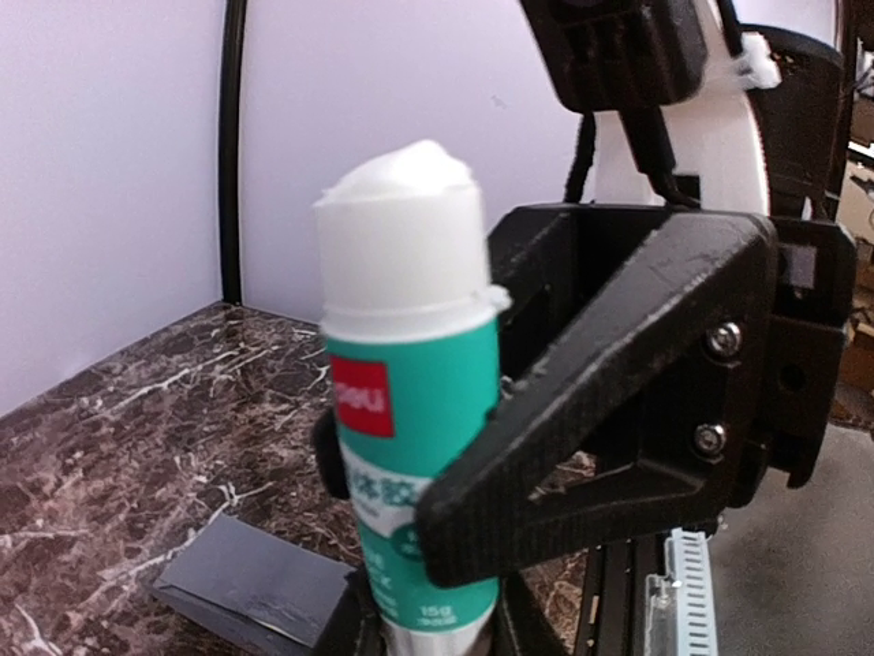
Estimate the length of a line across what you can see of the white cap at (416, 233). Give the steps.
Real span ~ 2.0 cm
Endpoints: (319, 248), (484, 224)
Span in pixels = sqrt((484 - 319)**2 + (248 - 224)**2) = 167 px
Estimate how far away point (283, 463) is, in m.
0.465
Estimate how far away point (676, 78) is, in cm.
7.6
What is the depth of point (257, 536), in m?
0.370
